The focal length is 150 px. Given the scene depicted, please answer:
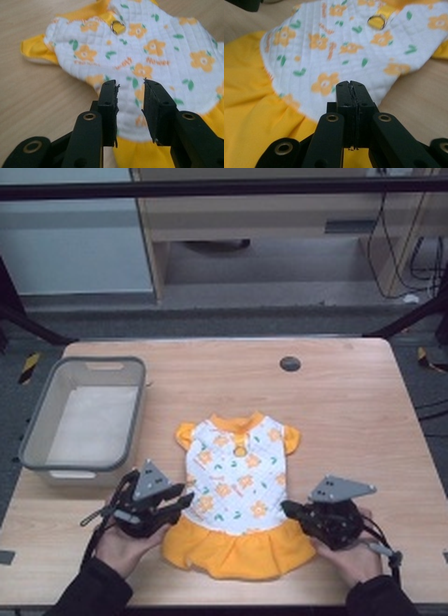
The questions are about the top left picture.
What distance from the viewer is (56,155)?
0.211ft

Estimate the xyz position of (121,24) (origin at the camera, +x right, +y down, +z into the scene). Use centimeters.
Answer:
(1.4, -9.1, 22.9)

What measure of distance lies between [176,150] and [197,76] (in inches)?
5.38

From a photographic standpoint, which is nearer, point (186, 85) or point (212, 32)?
point (186, 85)

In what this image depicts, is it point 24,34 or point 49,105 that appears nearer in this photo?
point 49,105

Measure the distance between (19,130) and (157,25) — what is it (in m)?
0.234

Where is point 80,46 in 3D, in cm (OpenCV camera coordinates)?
(-4.2, -5.0, 20.3)

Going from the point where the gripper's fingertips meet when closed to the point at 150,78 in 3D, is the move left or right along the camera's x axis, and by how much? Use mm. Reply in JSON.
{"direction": "right", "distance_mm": 34}

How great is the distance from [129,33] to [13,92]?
0.175 metres

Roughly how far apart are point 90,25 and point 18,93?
129 millimetres

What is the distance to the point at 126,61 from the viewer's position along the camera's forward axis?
19.3cm

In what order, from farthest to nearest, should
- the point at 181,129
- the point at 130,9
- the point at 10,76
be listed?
the point at 130,9 > the point at 10,76 > the point at 181,129

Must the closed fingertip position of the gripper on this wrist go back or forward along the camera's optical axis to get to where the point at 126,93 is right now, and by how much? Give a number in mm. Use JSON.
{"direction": "forward", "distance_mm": 49}

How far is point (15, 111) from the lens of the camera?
171 mm

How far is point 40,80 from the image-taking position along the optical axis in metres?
0.193

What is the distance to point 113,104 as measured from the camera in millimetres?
76

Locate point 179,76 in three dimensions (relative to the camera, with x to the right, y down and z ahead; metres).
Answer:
(0.081, -0.010, 0.180)

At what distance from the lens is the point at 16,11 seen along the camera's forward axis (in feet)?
0.911

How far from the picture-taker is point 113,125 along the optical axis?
0.254ft

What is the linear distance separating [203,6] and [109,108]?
0.315 meters

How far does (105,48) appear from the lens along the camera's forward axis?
20.5 centimetres

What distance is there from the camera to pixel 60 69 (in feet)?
0.666

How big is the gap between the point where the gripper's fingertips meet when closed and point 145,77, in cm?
7.3

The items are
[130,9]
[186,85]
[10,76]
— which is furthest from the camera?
[130,9]

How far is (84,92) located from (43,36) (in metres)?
0.110

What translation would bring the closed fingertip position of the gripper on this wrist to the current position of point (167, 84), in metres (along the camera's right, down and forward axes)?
(0.052, -0.006, 0.062)
